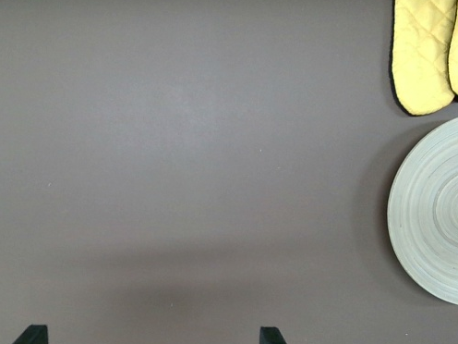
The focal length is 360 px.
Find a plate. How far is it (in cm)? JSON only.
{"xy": [428, 212], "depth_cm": 54.4}
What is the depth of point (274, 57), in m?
0.55
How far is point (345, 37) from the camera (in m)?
0.54
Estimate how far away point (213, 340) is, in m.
0.58
